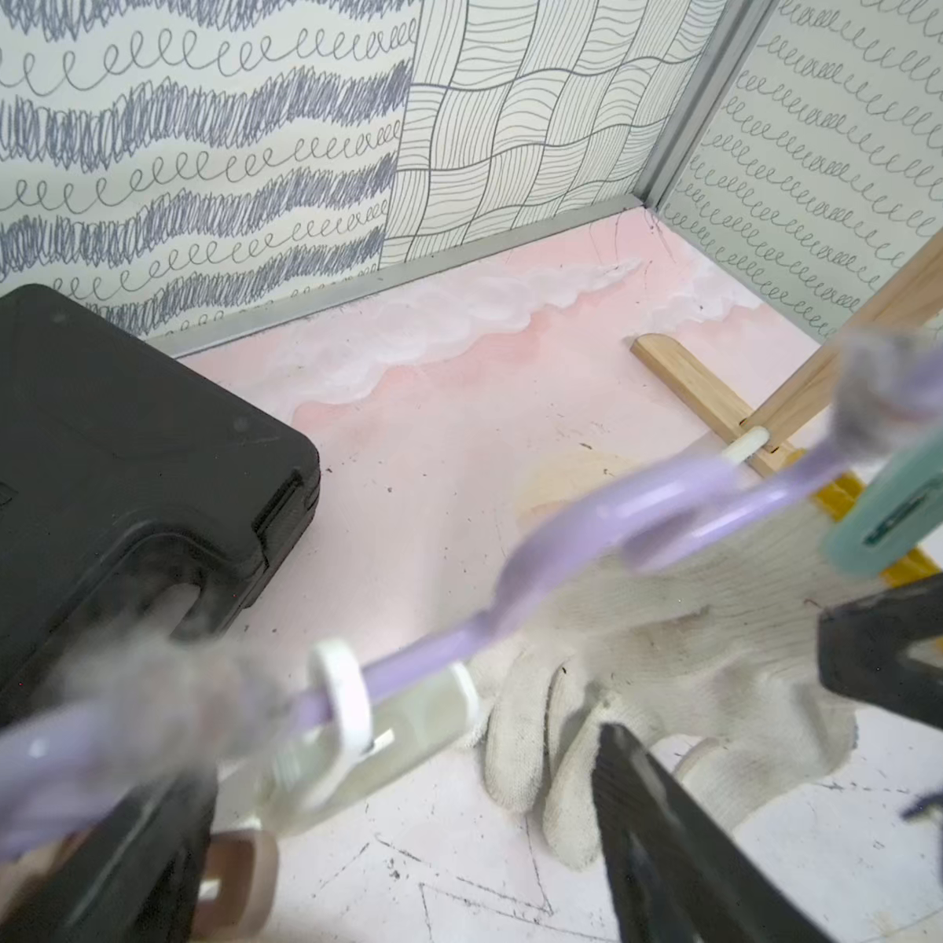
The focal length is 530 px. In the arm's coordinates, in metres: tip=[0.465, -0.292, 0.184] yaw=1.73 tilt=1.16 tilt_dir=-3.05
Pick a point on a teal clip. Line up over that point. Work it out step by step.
Teal clip: at (917, 498)
Spot straight below the gripper: (339, 850)
Offset right in the image ≈ 0.126 m
Offset up in the image ≈ 0.056 m
Image right, in the arm's axes = (cos(yaw), sin(yaw)) = (cos(1.73), sin(1.73)) = (-0.159, 0.987)
Image up, in the arm's axes = (-sin(yaw), cos(yaw)) = (-0.987, -0.159)
Move = offset right × image right + offset up × image up = 0.126 × (-0.159, 0.987) + 0.056 × (-0.987, -0.159) = (-0.075, 0.115) m
New position = tip + move = (0.465, -0.292) + (-0.075, 0.115) = (0.390, -0.177) m
Length of the move = √((-0.075)² + 0.115²) = 0.137 m
Lined up already (within 0.02 m)? 0.137 ≥ 0.02, so no
